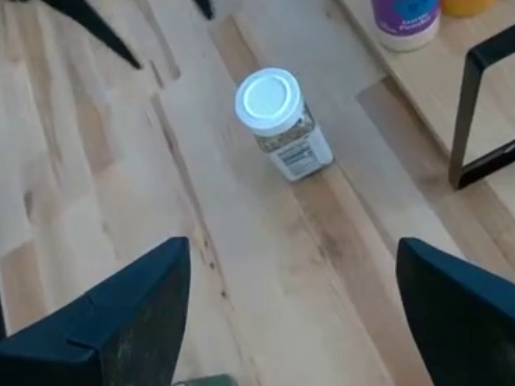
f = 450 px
Question: How far away from the viewer does the white-lidded jar at x=274, y=114 sit? Use a full sentence.
Answer: The distance between the lens and the white-lidded jar at x=274, y=114 is 29 cm.

Question: Before the grasp: does the white-lidded jar at x=274, y=114 fit within a 9 cm grip aperture?
Answer: Yes.

